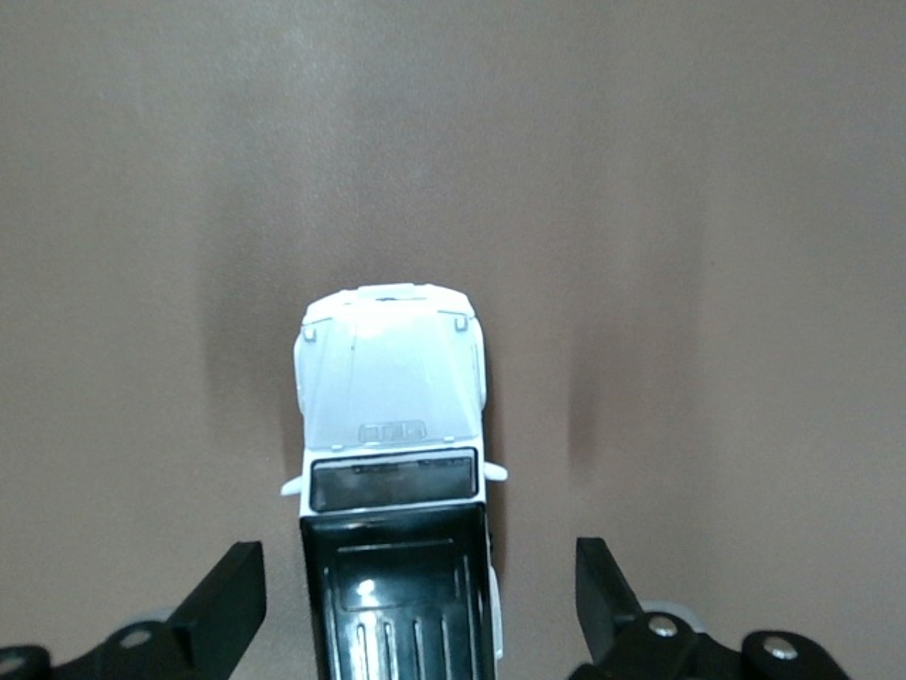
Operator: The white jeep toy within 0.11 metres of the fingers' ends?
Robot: yep
